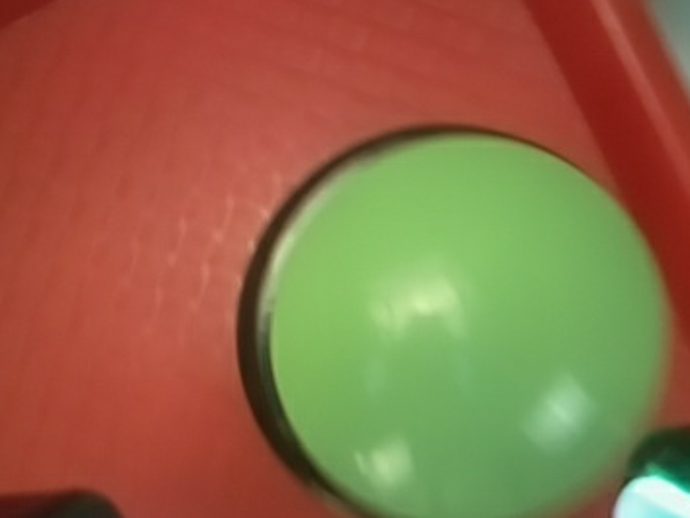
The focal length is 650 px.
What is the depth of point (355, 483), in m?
0.11
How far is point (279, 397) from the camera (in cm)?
11.2
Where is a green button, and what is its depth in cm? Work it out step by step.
Position in the image: (459, 330)
Opposite edges: (332, 499), (575, 167)
Size in pixels = √((575 − 332)² + (499 − 167)²) = 411 px
Actual size ≈ 7.4 cm
Depth = focal length × actual size ÷ size in pixels = 650 × 7.4 ÷ 411 = 11.7 cm
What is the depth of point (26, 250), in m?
0.14
